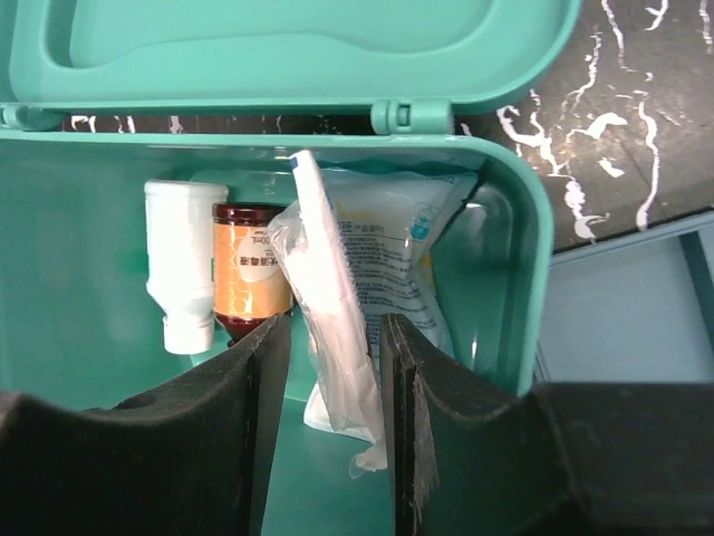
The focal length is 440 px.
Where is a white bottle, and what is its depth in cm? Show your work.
Location: (180, 220)
Endpoints: (173, 353), (186, 182)
Size in the image = √((186 - 173)² + (353 - 182)²) = 171 px
Real size ≈ 10.0 cm
Depth = focal length · real size / size in the image = 440 · 10.0 / 171 = 25.7 cm
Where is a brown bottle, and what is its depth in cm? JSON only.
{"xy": [253, 293], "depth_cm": 22.7}
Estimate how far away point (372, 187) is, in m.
0.204
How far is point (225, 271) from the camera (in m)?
0.229
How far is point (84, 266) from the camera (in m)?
0.220
